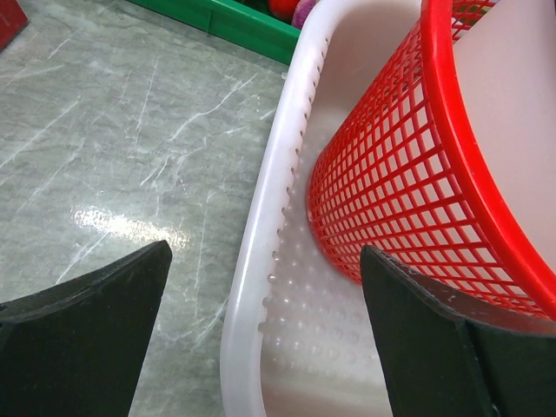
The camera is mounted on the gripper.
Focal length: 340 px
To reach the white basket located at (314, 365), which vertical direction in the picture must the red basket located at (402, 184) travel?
down

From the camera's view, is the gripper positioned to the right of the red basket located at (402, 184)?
No

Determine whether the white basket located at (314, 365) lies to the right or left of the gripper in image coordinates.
right

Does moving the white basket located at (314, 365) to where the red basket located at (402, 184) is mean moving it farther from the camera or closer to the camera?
closer

